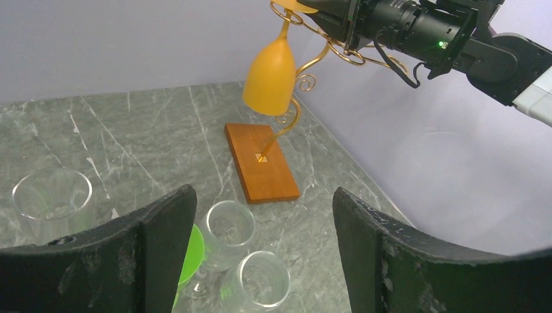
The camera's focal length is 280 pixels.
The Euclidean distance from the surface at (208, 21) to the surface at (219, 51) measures 0.09 m.
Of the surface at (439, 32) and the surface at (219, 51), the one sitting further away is the surface at (219, 51).
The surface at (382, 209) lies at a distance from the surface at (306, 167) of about 0.23 m.
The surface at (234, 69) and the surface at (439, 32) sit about 0.58 m from each other.
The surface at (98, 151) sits 0.51 m from the camera.
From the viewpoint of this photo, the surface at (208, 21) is 0.63 m away.
